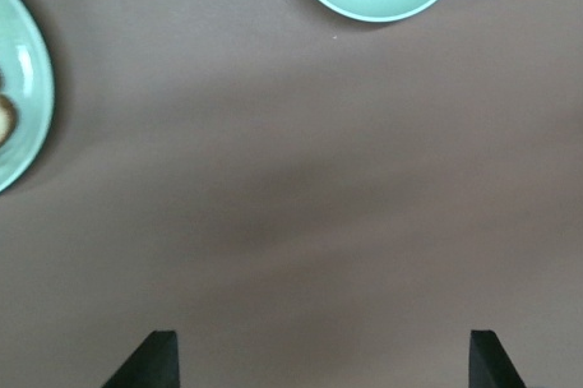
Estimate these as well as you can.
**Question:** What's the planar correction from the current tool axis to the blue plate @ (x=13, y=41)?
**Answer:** Left: 0.230 metres and up: 0.125 metres

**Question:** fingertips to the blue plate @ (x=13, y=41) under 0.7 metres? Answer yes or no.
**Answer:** Yes

